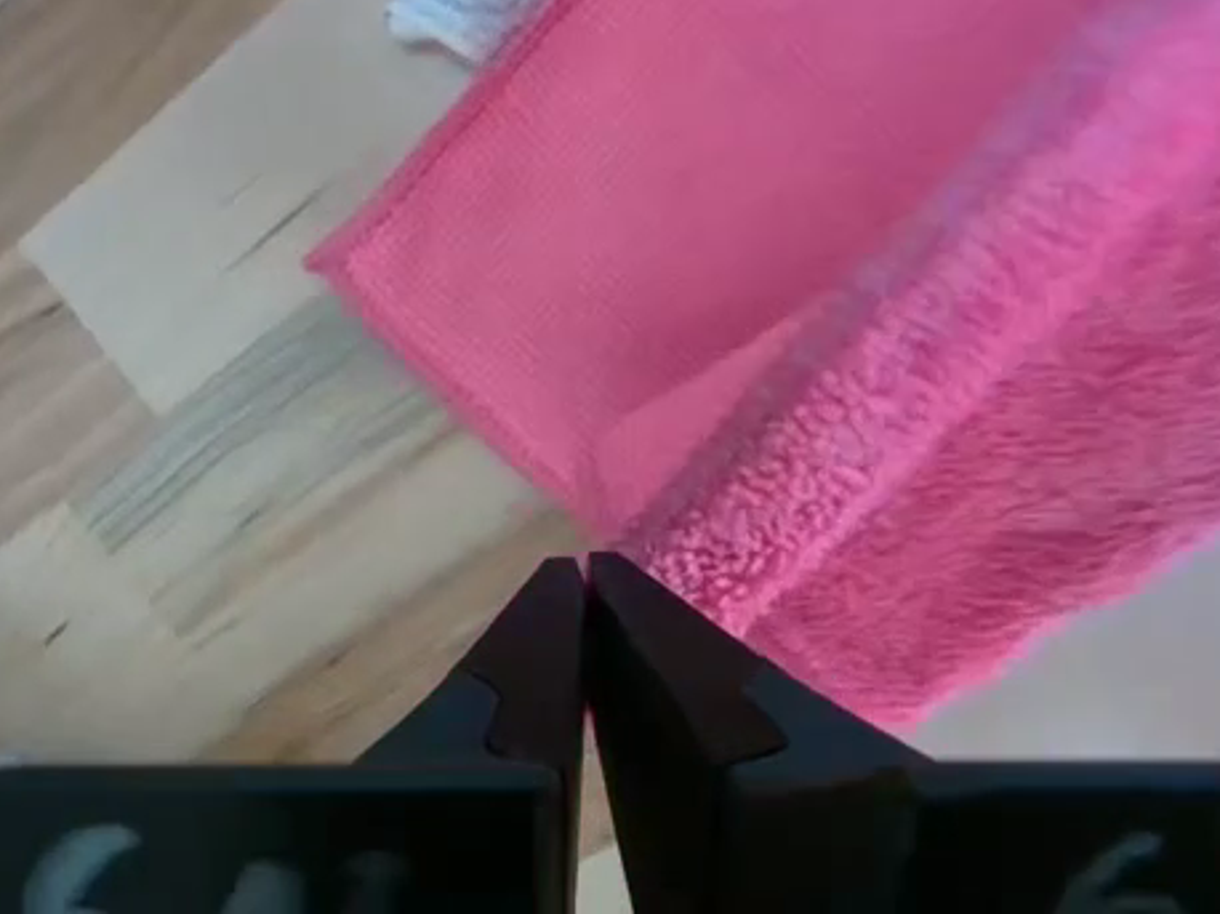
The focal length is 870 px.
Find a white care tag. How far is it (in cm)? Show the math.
Pixel: (464, 6)
Opposite edges: (387, 15), (523, 15)
Apparent size = 523 - 387 = 136 px
Actual size ~ 2.4 cm
Distance from the camera = focal length * actual size / apparent size = 870 * 2.4 / 136 = 15.4 cm
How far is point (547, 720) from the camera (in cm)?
6.4
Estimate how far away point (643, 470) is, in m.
0.158
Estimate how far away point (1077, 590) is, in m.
0.155
